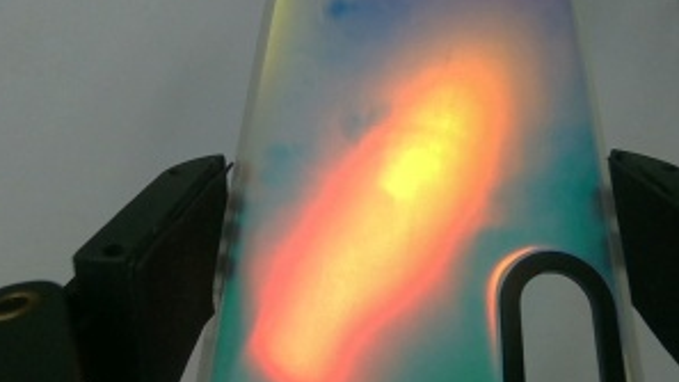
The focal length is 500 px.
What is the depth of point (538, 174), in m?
0.08
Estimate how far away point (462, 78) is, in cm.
9.3
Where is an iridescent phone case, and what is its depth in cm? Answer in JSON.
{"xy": [414, 188], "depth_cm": 8.4}
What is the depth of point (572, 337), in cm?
20.2
